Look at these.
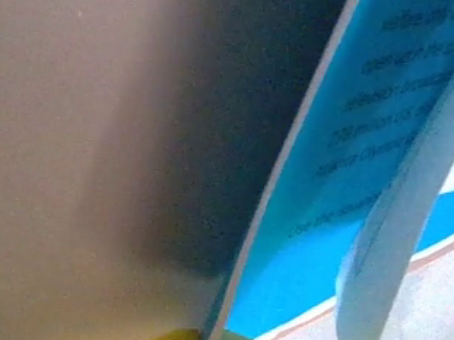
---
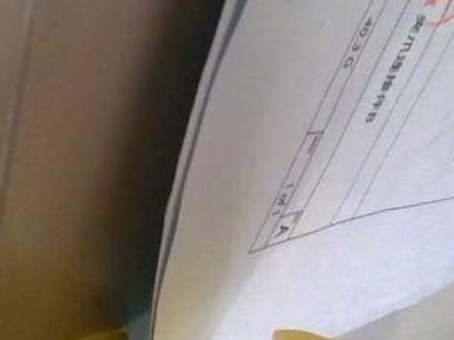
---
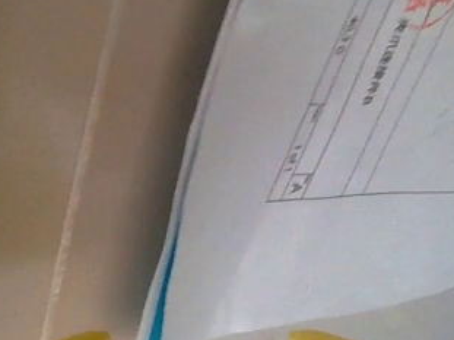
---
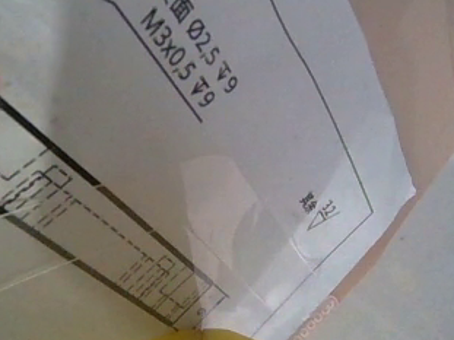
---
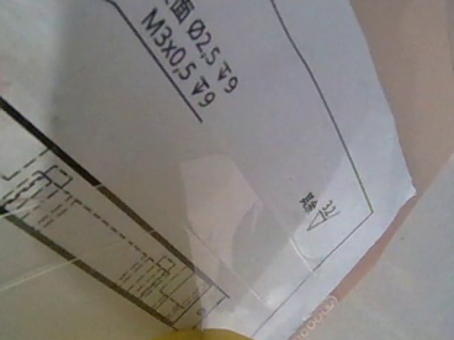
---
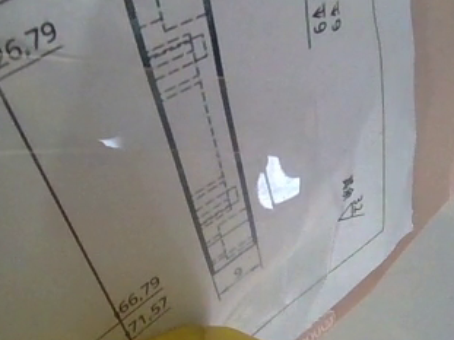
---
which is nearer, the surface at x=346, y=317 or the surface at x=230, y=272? surface at x=230, y=272
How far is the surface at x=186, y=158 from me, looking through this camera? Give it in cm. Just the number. 7.6
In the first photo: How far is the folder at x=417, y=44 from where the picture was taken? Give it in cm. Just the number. 9.0
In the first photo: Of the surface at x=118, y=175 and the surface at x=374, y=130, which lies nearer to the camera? surface at x=118, y=175
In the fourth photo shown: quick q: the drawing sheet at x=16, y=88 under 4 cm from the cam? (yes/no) no
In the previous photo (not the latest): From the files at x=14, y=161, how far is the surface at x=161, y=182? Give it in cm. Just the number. 2.0
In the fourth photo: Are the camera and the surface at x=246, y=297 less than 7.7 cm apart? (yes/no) no
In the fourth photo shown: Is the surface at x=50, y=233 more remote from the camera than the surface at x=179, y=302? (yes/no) no
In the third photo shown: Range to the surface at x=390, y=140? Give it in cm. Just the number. 14.6
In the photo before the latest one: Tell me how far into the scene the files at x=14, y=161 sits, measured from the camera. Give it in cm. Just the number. 6.2
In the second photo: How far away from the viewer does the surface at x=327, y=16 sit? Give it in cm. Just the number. 8.1
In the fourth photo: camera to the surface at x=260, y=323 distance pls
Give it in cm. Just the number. 10.6
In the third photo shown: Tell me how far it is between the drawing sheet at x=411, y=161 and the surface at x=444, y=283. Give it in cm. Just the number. 8.7
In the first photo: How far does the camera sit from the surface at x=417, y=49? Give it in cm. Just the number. 9.1
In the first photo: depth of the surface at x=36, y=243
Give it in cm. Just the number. 6.7
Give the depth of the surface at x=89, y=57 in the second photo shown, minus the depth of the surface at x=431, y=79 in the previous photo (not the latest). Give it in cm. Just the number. -4.3
